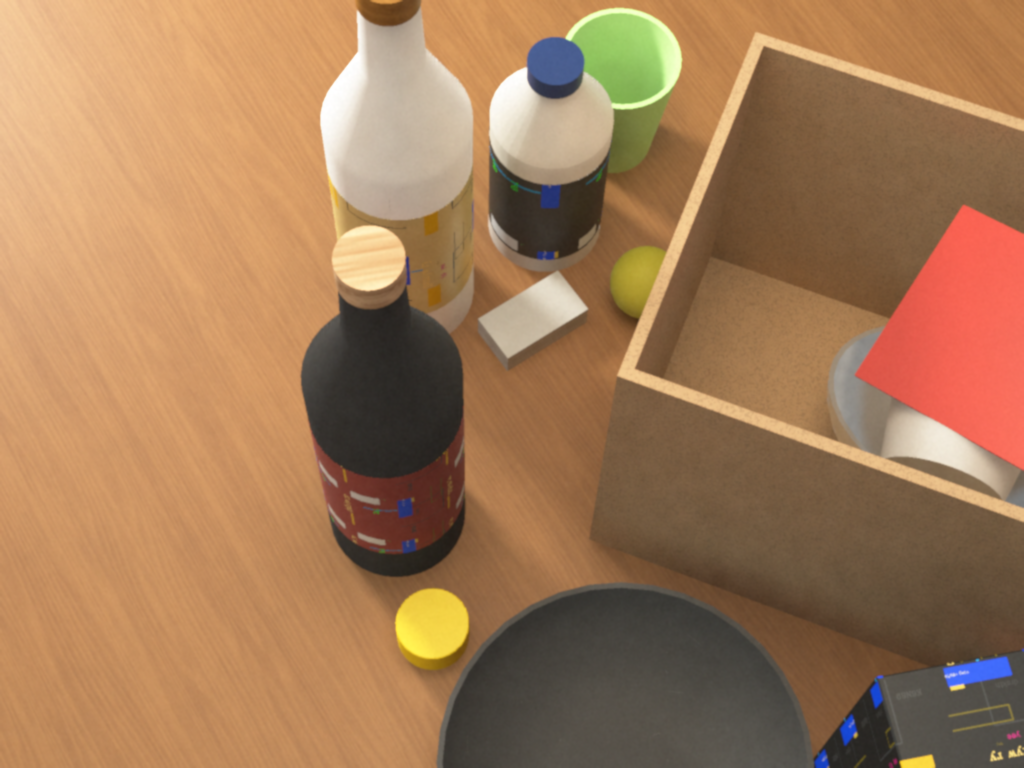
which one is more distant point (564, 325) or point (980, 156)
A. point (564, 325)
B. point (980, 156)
A

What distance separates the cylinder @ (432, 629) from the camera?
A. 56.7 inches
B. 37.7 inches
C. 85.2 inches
B

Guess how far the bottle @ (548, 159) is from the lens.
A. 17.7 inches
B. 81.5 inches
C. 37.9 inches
C

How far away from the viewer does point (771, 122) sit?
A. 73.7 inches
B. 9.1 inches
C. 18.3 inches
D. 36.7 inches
D

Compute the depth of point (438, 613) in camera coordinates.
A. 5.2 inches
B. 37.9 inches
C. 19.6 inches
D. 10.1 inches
B

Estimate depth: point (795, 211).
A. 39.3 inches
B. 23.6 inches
A

